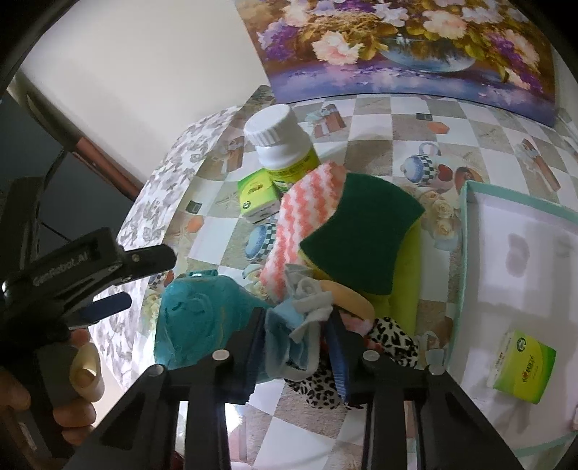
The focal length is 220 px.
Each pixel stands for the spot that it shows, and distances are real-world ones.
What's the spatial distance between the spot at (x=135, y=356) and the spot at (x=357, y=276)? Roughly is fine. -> 13 inches.
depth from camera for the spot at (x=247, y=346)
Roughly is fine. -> 3 inches.
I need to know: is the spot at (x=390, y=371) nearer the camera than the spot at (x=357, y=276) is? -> Yep.
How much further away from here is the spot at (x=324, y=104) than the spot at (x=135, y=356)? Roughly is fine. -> 3 inches.
